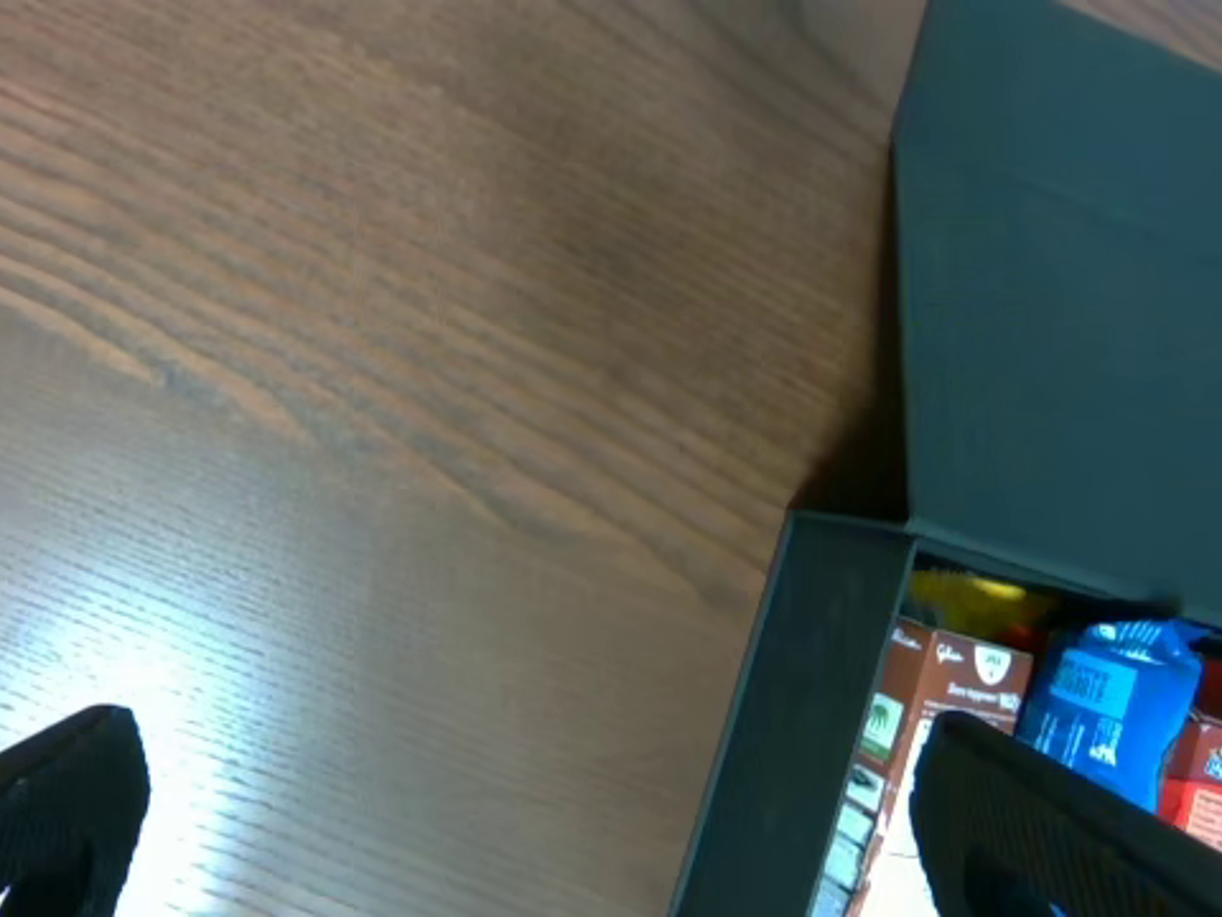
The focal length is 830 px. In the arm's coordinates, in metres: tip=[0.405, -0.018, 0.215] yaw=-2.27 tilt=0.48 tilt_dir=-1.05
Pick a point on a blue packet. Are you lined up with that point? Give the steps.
Blue packet: at (1113, 696)
Spot straight below the gripper: (414, 544)
Offset right in the image ≈ 0.222 m
Offset up in the image ≈ -0.042 m
Image right, in the arm's axes = (cos(yaw), sin(yaw)) = (cos(-2.27), sin(-2.27)) = (-0.644, -0.765)
Image up, in the arm's axes = (-sin(yaw), cos(yaw)) = (0.765, -0.644)
Move = offset right * image right + offset up * image up = 0.222 * (-0.644, -0.765) + (-0.042) * (0.765, -0.644) = (-0.175, -0.143) m
Goal = tip + move = (0.405, -0.018) + (-0.175, -0.143) = (0.230, -0.161) m
Length of the move = sqrt((-0.175)^2 + (-0.143)^2) = 0.226 m
Lined up (within 0.02 m)? 0.226 >= 0.02, so no
